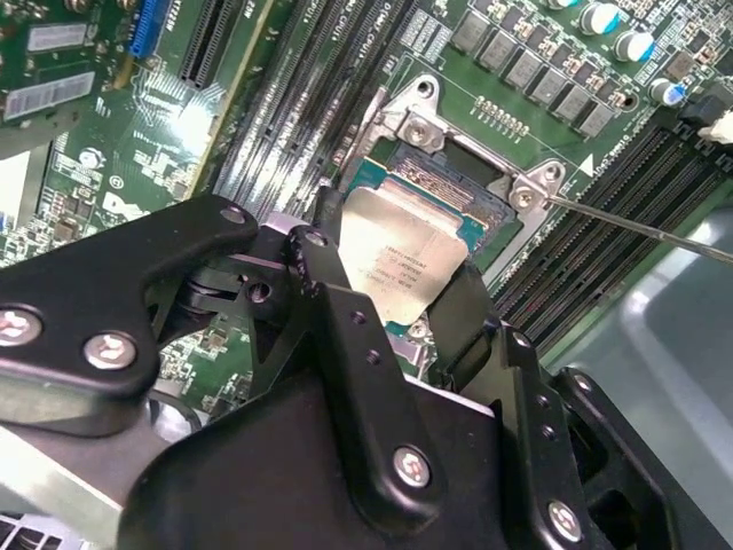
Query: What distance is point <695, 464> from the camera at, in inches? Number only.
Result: 5.5
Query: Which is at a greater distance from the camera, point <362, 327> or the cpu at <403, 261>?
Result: cpu at <403, 261>
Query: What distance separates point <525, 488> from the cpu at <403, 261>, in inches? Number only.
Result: 3.4
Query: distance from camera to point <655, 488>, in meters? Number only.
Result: 0.088
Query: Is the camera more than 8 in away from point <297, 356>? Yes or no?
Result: no
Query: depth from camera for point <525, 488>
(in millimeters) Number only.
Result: 70
